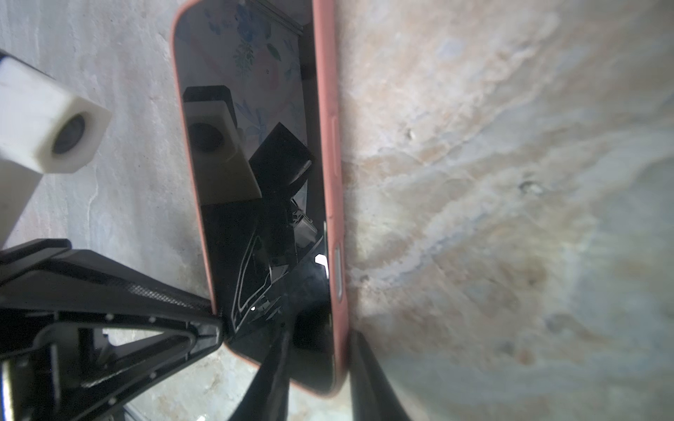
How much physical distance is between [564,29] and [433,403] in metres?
0.11

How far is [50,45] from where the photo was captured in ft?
0.58

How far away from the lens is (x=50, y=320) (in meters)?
0.08

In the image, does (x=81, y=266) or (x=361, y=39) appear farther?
(x=81, y=266)

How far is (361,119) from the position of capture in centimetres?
7.8

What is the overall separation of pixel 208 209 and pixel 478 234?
104 millimetres

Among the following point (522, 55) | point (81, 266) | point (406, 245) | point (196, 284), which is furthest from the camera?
point (196, 284)

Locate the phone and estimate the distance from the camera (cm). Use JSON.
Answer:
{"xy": [251, 109], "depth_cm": 8.6}

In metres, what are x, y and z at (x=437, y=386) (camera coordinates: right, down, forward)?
(0.042, 0.058, 0.083)

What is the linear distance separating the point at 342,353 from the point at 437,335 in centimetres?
3.4

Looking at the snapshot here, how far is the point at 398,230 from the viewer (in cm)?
7.9

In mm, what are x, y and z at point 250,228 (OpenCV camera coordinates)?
(-28, 7, 97)

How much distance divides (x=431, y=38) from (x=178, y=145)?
0.12 metres

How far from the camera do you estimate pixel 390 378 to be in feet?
0.30

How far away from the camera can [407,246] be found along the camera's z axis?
0.08 metres

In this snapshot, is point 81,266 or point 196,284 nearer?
point 81,266

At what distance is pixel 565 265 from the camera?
0.199ft

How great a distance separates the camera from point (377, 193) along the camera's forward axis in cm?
8.0
